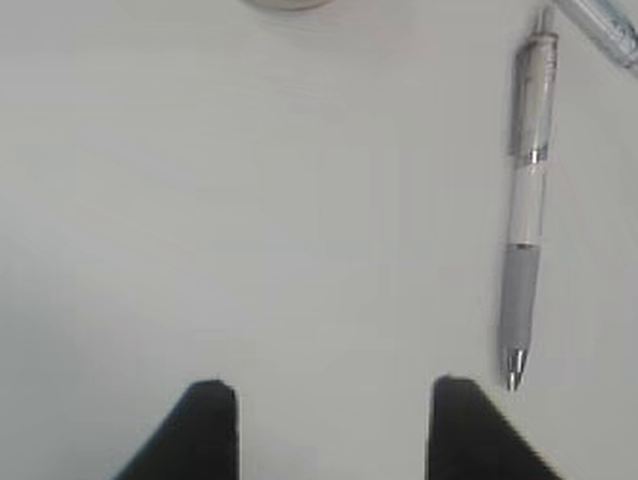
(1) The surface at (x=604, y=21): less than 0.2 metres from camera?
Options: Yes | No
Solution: No
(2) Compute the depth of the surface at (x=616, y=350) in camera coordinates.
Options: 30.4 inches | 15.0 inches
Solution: 15.0 inches
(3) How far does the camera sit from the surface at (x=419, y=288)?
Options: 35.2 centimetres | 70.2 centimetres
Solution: 35.2 centimetres
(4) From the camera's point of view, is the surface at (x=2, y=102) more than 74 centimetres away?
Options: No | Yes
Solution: No
